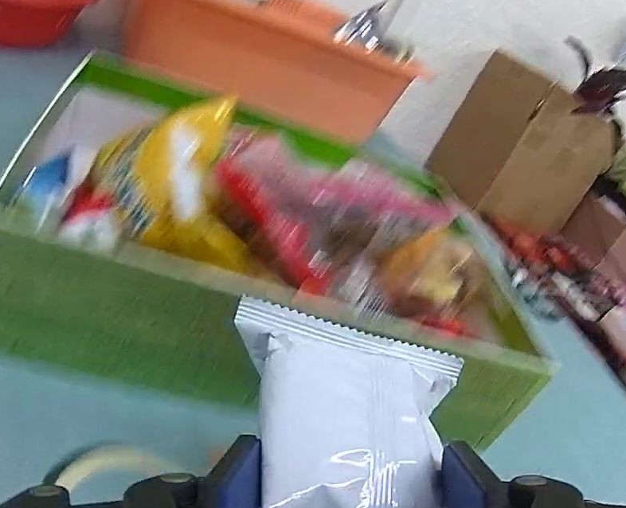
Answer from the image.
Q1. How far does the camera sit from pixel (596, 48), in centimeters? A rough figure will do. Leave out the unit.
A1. 100

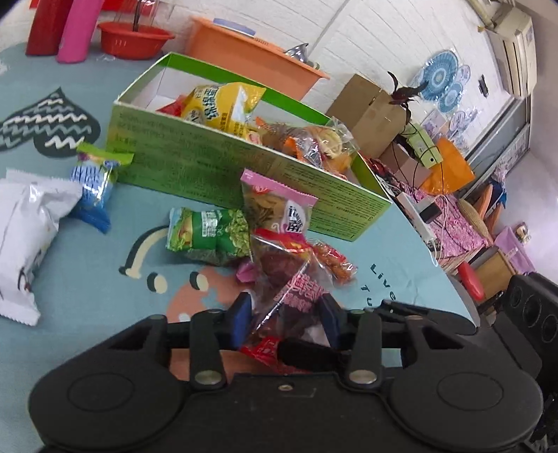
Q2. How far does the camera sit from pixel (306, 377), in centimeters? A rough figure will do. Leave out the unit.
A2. 6

